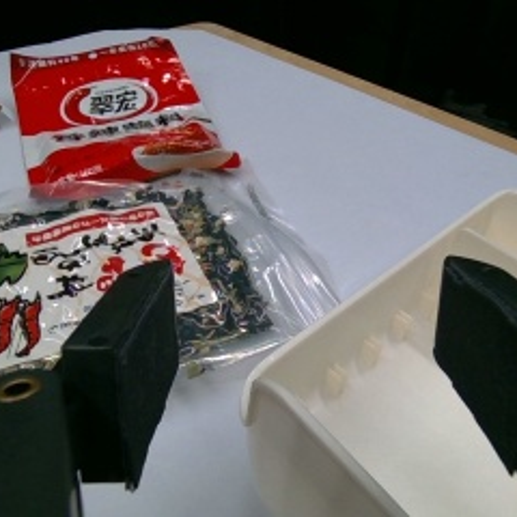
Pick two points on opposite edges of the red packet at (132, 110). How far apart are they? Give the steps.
True size ~ 15.7 cm
Opposite edges: (21, 124), (200, 102)
Apparent size = sqrt((200 - 21)**2 + (124 - 102)**2) = 180 px
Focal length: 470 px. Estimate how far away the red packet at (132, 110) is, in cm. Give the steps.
Depth = focal length * true size / apparent size = 470 * 15.7 / 180 = 41.0 cm
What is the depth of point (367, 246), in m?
0.308
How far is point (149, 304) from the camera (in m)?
0.081
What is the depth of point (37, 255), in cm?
25.8
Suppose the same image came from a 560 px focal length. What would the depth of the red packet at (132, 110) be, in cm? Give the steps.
Depth = focal length * true size / apparent size = 560 * 15.7 / 180 = 48.8 cm
